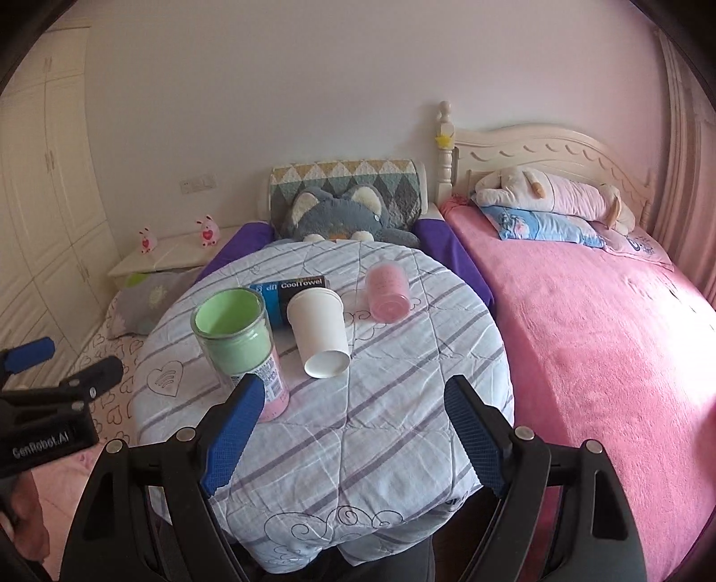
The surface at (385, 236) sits 102.3 centimeters from the camera.
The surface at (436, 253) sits 85.3 centimeters from the camera.
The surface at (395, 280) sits 37.2 centimeters from the camera.
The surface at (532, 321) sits 58.7 centimeters from the camera.
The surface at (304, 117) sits 108.0 centimeters from the camera.
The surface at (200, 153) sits 117.1 centimeters from the camera.
